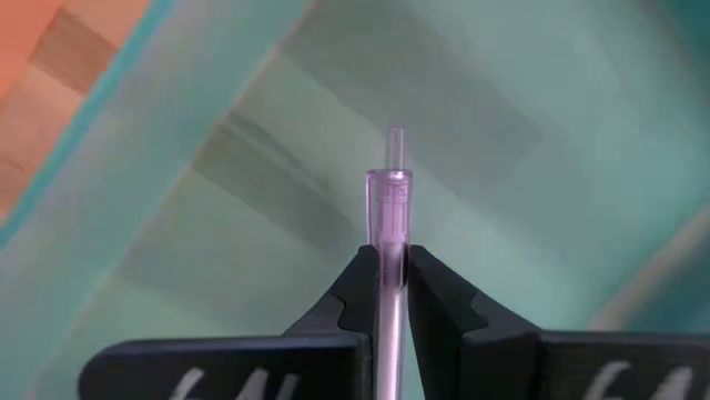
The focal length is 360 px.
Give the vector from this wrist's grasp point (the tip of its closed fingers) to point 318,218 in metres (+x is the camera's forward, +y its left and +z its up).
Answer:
(0.013, 0.025, 0.013)

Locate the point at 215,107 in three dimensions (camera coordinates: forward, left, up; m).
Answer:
(0.106, 0.044, 0.028)

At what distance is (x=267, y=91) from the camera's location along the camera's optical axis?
0.107 metres

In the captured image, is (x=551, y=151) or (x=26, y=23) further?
(x=551, y=151)

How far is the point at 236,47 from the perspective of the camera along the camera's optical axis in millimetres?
102

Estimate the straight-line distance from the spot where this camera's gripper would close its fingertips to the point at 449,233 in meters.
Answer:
0.033

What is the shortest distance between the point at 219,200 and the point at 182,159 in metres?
0.016

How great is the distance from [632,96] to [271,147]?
129mm

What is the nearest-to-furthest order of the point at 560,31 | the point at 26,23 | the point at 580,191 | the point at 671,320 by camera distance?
1. the point at 26,23
2. the point at 560,31
3. the point at 580,191
4. the point at 671,320

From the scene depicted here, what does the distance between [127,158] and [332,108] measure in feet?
0.207

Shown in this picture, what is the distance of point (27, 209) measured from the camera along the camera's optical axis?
105 mm

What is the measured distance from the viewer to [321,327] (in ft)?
0.201

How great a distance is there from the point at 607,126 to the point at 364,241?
99 mm

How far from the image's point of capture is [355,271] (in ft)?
0.284

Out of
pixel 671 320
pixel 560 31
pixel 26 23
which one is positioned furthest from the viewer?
pixel 671 320

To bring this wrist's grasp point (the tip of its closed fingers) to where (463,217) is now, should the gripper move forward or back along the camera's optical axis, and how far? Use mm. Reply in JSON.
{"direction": "forward", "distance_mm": 23}

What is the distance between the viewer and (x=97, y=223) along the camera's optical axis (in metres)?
0.110

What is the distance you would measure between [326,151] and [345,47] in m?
0.032

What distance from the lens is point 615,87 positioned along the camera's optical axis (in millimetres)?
127

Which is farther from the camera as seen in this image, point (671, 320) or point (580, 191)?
point (671, 320)

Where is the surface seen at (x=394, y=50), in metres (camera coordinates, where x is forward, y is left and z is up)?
(0.110, -0.010, 0.046)

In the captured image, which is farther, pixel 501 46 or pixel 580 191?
pixel 580 191

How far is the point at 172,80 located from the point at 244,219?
46mm

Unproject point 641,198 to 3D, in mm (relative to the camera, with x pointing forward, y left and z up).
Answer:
(144, -112, 1)

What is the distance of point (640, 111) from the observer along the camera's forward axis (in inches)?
5.18

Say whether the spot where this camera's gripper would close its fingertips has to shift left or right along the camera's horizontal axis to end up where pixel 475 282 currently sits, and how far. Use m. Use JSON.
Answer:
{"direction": "right", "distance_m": 0.034}

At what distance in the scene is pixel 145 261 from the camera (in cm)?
11.6
